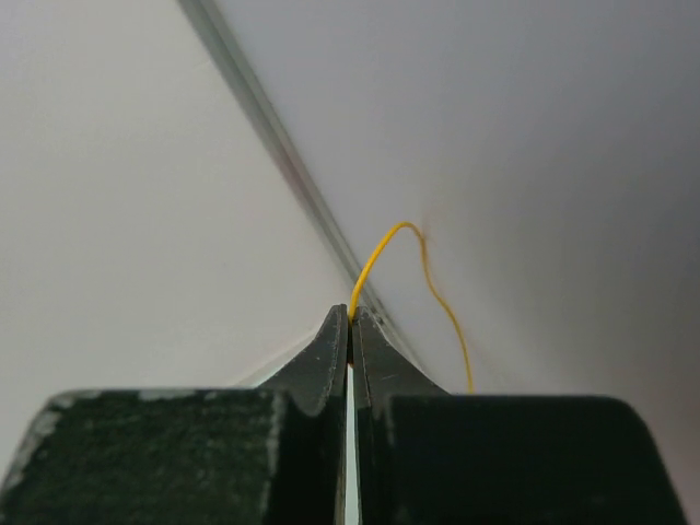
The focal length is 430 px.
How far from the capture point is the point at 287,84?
43.0 cm

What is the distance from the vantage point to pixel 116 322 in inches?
23.42

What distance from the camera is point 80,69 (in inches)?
16.96

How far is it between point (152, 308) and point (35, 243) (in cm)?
16.5

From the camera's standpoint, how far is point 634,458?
3.1cm

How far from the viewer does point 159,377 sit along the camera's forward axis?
675 millimetres

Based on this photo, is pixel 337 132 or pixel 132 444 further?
pixel 337 132

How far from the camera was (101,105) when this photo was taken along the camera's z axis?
1.491 feet

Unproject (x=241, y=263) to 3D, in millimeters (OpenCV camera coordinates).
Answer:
(-167, -4, 626)

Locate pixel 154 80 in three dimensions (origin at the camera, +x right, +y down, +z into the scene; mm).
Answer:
(-218, -202, 462)

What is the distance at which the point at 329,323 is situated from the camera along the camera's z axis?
0.405 feet

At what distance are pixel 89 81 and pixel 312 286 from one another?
403 millimetres

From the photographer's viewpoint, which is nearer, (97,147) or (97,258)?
(97,147)

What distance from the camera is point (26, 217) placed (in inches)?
18.95

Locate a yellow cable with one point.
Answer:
(383, 246)

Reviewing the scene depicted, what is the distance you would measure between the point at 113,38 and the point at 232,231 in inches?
10.16

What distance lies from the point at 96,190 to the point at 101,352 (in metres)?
0.249

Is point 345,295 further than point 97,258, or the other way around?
point 345,295
